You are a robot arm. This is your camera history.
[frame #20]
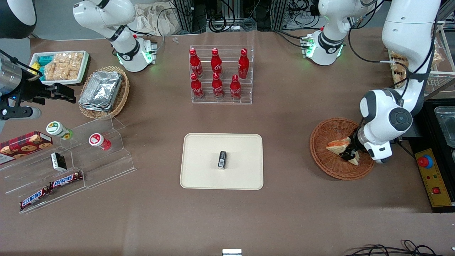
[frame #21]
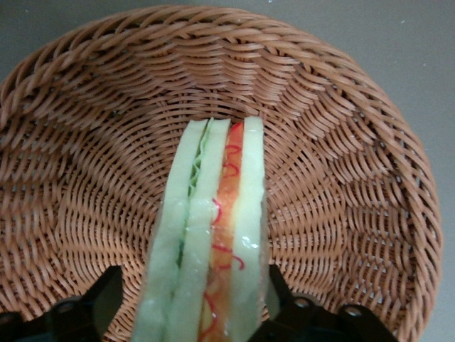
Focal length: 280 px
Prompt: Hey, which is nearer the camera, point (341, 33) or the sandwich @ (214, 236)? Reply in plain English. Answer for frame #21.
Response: The sandwich @ (214, 236) is closer to the camera.

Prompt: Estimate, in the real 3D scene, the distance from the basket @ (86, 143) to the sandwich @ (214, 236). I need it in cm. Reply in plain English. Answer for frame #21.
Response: 12.6 cm or so.

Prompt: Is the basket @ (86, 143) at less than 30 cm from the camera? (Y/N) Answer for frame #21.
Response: Y

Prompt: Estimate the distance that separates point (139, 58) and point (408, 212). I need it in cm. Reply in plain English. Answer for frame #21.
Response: Around 17.7 cm, point to point.

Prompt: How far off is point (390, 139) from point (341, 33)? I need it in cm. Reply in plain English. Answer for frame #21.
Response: Best guess: 9.1 cm.

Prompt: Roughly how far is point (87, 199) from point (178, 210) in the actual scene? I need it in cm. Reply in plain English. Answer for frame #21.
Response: approx 10.4 cm

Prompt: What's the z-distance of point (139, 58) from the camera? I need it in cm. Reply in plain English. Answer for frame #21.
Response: I'd estimate 15.4 cm.

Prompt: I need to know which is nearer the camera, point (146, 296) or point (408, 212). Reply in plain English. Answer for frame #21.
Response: point (146, 296)

